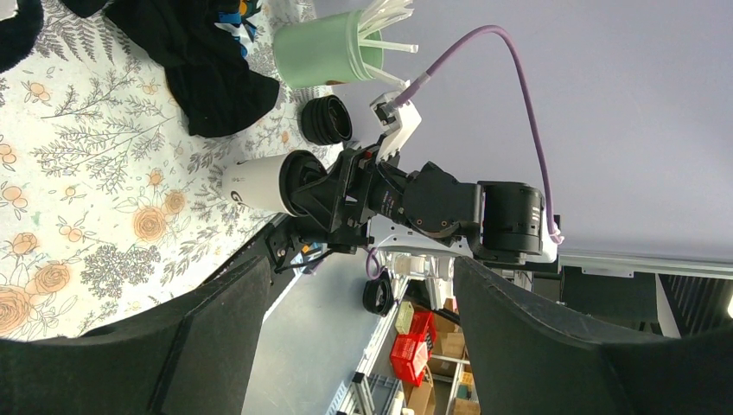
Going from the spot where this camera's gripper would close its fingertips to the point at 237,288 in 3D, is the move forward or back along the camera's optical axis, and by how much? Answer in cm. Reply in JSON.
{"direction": "back", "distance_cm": 3.8}

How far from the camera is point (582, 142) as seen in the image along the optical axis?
74.3cm

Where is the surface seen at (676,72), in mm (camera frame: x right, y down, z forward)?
(527, -238, 629)

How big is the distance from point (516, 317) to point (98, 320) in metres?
0.436

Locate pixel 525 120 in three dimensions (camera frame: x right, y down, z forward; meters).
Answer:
(0.328, -0.189, 0.770)

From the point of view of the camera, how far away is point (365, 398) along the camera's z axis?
0.946 metres

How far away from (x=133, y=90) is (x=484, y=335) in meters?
0.449

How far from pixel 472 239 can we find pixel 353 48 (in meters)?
0.355

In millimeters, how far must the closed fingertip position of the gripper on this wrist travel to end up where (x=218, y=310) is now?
65

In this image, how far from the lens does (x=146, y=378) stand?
66mm

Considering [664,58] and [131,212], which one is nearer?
[131,212]

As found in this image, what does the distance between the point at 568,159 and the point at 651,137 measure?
0.143m

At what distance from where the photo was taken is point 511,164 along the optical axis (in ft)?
2.723

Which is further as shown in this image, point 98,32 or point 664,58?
point 664,58

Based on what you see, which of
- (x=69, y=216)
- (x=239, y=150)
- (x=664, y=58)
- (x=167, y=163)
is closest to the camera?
(x=69, y=216)

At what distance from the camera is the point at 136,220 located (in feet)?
1.351

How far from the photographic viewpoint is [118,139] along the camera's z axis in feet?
1.287

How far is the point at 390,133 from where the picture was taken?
0.404 m

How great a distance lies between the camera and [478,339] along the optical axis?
0.378ft

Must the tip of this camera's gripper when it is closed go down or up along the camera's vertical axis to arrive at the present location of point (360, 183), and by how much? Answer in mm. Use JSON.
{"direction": "up", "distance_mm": 50}

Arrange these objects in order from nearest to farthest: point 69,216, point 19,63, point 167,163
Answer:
point 19,63, point 69,216, point 167,163

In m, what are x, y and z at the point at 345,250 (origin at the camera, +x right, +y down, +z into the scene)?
(-0.039, 0.065, 0.630)

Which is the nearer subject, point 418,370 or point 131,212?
point 131,212

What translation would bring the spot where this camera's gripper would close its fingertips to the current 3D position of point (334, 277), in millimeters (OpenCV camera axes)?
(-74, 127, 680)

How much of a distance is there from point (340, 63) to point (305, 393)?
0.618 metres

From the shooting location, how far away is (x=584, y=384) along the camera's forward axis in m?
0.060

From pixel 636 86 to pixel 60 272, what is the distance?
881 millimetres
